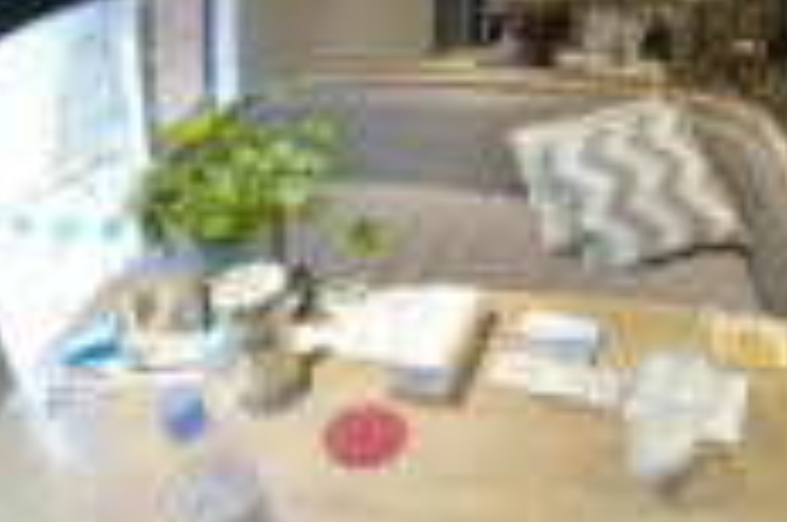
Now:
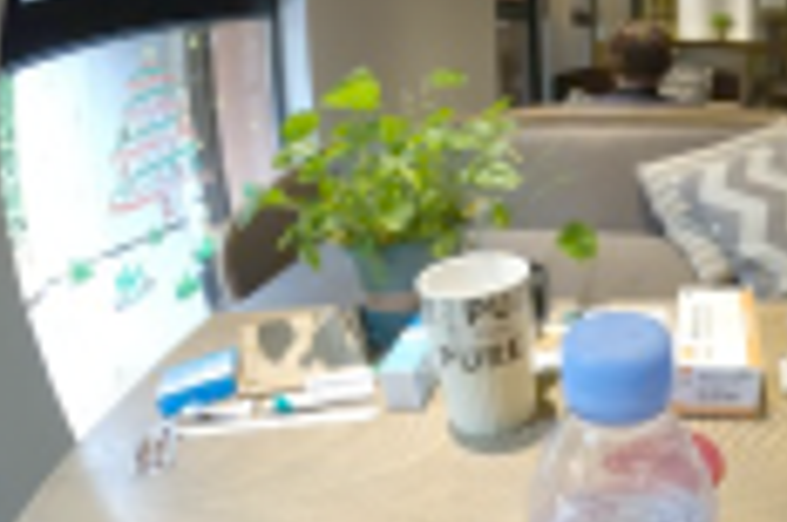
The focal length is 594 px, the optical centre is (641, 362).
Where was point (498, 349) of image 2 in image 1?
[257, 341]
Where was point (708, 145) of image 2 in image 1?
[578, 116]
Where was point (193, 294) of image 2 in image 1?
[117, 235]
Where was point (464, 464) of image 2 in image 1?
[242, 422]
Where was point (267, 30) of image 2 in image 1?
out of view
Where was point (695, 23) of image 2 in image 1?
out of view
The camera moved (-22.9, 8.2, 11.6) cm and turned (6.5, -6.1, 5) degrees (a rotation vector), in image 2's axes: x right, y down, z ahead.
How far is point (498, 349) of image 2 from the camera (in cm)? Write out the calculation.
Match in image 1: (257, 341)
Lens distortion: too large to triangulate
Depth by eye ~ 44.0 cm
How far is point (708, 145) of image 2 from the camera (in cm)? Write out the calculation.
Match in image 1: (578, 116)
Lens distortion: too large to triangulate
Depth by eye ~ 146.8 cm
